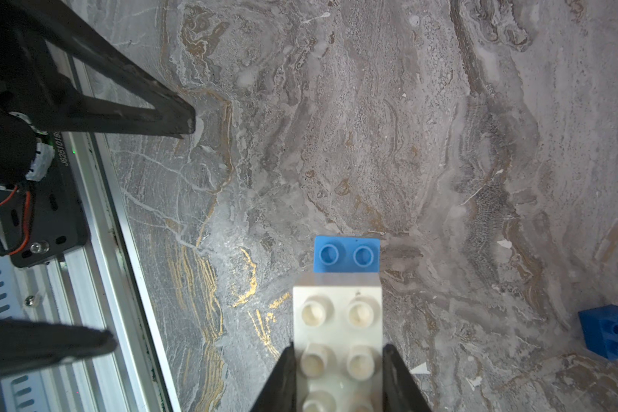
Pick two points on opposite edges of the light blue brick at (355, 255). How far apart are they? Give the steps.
Real size ≈ 2.8 cm
Endpoints: (314, 254), (379, 256)
Apparent size = √((379 − 314)² + (256 − 254)²) = 65 px
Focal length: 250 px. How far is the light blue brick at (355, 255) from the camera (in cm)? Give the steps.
Depth = focal length × real size / apparent size = 250 × 2.8 / 65 = 10.8 cm
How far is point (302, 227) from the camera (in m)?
0.240
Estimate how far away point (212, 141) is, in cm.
24.8
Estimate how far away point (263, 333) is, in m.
0.236
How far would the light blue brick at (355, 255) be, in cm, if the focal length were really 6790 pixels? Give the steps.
Depth = focal length × real size / apparent size = 6790 × 2.8 / 65 = 292.5 cm
